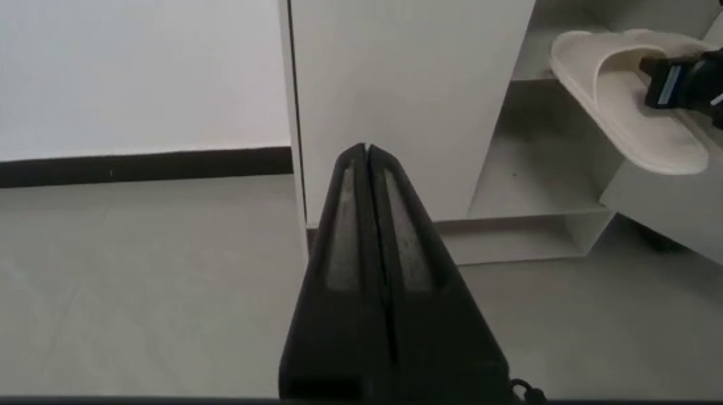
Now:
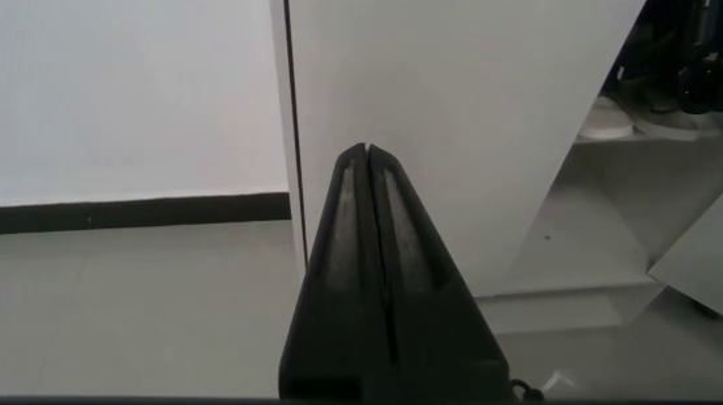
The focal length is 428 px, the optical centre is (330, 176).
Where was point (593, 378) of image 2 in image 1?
[554, 298]
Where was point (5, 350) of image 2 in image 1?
[42, 279]
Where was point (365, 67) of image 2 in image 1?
out of view
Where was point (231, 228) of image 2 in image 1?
[237, 179]
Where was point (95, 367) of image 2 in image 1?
[121, 292]
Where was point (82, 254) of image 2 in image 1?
[105, 202]
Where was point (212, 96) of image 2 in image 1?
[223, 55]
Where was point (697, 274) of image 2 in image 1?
[632, 196]
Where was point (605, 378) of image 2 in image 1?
[564, 297]
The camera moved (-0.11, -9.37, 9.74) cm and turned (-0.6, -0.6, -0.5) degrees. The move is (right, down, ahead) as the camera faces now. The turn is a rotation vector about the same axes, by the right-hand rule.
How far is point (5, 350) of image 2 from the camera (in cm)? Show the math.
Match in image 1: (42, 279)
Lens distortion: small
With the camera's turn undone = (42, 279) rotated by (0.6, 0.6, 0.5) degrees = (48, 271)
Shift in y = 271 - 350 = -79 px
Pixels from centre = 271 - 176 = 95 px
Depth = (focal length * move down - pixels from centre * move ahead) / shift = (428 * (-9.37) - 95 * 9.74) / (-79) = (-4010.36 - 925.3) / (-79) = -4935.66 / (-79) = 62.5 cm
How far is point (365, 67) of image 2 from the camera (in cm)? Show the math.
Match in image 1: out of view, so can't triangulate
Estimated depth ~ 28.8 cm
